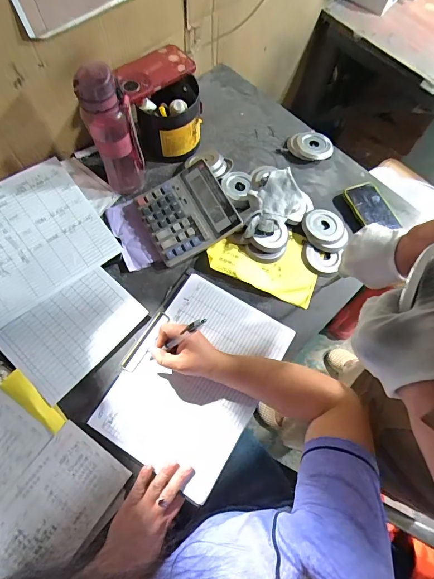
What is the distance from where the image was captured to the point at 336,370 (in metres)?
1.334

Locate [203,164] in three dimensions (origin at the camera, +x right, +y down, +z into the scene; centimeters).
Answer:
(-2.5, -24.2, 65.3)

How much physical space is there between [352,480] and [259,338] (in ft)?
0.828

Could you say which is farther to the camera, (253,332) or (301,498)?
(253,332)

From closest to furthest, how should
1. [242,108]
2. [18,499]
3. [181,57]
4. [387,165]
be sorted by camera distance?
[18,499] < [181,57] < [242,108] < [387,165]

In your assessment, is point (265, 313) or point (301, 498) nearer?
point (301, 498)

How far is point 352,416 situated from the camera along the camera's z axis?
0.450m

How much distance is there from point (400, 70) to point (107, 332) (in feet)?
3.795

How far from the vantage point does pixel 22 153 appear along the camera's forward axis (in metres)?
0.644

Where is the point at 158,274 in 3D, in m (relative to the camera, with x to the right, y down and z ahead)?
(-0.111, -0.029, 0.637)

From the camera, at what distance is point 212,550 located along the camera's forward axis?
1.372 ft

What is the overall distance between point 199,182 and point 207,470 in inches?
19.92

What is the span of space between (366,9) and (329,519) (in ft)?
5.051

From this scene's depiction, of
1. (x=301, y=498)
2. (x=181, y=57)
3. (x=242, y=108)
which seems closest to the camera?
(x=301, y=498)

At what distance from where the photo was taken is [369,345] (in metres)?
0.311

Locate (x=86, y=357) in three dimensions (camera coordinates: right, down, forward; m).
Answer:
(-0.224, 0.117, 0.575)

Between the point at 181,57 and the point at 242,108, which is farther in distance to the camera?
the point at 242,108

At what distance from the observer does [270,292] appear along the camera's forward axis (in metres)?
0.622

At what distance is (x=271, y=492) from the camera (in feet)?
2.137

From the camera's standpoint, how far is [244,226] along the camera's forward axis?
63.4cm

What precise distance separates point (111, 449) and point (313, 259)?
48.3cm

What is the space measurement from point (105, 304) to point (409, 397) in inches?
18.92

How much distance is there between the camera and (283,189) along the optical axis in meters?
0.673
